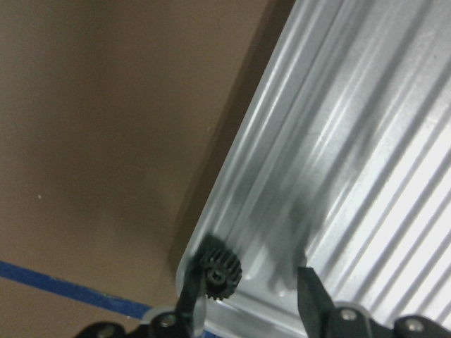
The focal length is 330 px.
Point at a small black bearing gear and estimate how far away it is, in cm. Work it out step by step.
Position in the image: (221, 264)
Edge pixels: (217, 248), (227, 297)
Apparent size = √((227 - 217)² + (297 - 248)²) = 50 px
Physical size ≈ 2.2 cm
Depth = focal length × physical size / apparent size = 330 × 2.2 / 50 = 14.5 cm
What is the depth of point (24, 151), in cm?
15.5
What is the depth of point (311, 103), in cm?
13.6
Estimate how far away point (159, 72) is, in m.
0.139
